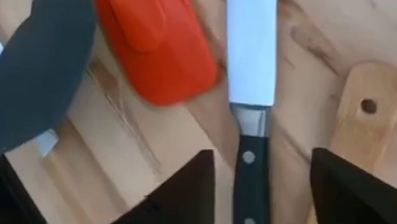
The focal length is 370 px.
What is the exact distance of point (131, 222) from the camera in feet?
0.218

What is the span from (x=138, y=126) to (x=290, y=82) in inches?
4.26

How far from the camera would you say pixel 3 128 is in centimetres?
23.7

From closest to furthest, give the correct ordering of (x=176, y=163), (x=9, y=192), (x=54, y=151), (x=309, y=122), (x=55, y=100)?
(x=309, y=122), (x=55, y=100), (x=176, y=163), (x=54, y=151), (x=9, y=192)

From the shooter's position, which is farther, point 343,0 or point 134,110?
point 134,110

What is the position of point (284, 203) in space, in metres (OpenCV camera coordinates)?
(0.047, 0.050, 0.199)

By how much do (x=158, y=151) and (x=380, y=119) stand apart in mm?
134

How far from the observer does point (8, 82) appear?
0.834 ft

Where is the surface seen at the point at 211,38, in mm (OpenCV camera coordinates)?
(8, -41, 208)

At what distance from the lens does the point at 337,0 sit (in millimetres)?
163

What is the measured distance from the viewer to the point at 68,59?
0.695 feet

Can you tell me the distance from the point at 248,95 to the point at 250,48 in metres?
0.024

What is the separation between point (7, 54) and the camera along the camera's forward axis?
10.44 inches

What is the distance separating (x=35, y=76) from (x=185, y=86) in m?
0.093

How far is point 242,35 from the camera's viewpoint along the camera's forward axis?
0.621ft

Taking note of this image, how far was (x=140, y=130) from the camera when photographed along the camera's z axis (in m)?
0.245

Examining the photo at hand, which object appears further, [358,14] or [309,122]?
[309,122]

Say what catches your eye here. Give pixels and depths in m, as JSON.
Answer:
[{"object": "steel knife", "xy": [249, 87], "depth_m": 0.193}]
